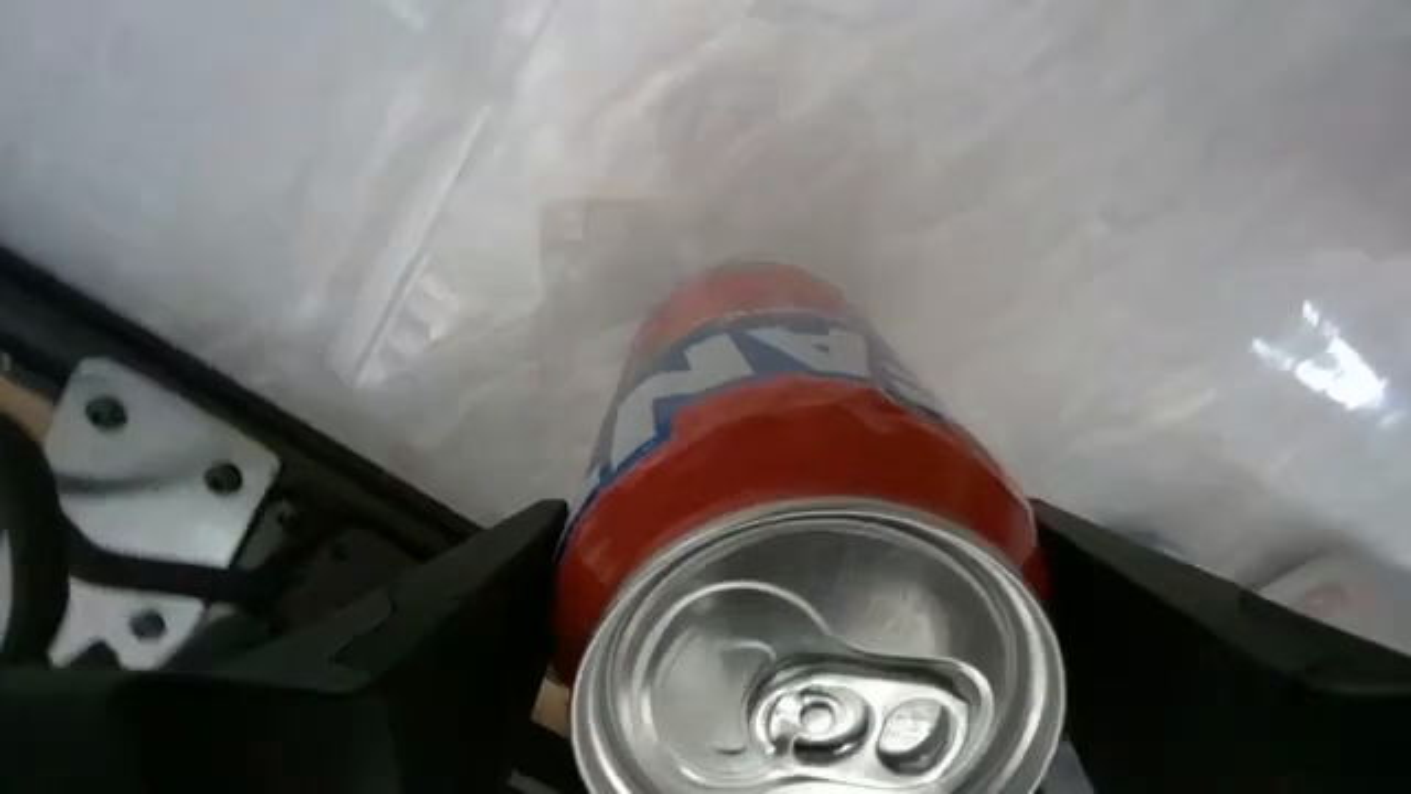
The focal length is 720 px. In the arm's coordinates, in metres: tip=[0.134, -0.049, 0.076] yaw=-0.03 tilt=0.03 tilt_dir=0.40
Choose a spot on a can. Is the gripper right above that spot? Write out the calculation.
Can: pixel (805, 636)
Spot straight below the gripper: (777, 528)
Gap right in the picture ≈ 0.000 m
Gap up in the picture ≈ 0.006 m, after correcting for the viewing angle (in raw pixels, the point is below the landing spot)
Picture right, in the arm's axes = (cos(yaw), sin(yaw)) = (cos(-0.03), sin(-0.03)) = (1.000, -0.030)
Picture up, in the arm's axes = (-sin(yaw), cos(yaw)) = (0.030, 1.000)
Move = gap right × picture right + gap up × picture up = 0.000 × (1.000, -0.030) + 0.006 × (0.030, 1.000) = (0.000, 0.006) m
New position = tip + move = (0.134, -0.049) + (0.000, 0.006) = (0.134, -0.043) m
Length of the move = √(0.000² + 0.006²) = 0.006 m
Lined up (within 0.02 m)? 0.006 < 0.02, so yes
